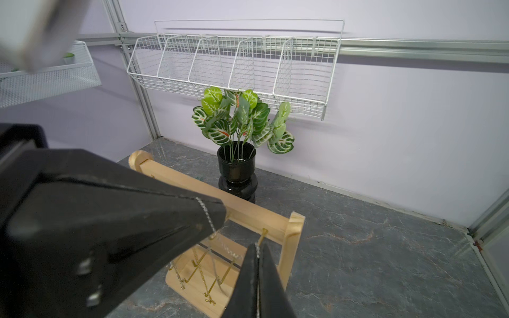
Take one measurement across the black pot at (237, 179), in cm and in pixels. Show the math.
Actual size ≈ 7.9 cm
Edges: (220, 173), (254, 171)
Apparent size = √((254 − 220)² + (173 − 171)²) = 34 px
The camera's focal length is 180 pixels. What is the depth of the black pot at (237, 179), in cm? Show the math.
Depth = focal length × actual size / apparent size = 180 × 7.9 / 34 = 41.8 cm
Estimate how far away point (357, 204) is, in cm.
53.6
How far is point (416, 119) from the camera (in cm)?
42.1
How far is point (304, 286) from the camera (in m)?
0.369
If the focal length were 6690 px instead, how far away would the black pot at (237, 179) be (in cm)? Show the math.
Depth = focal length × actual size / apparent size = 6690 × 7.9 / 34 = 1554.4 cm
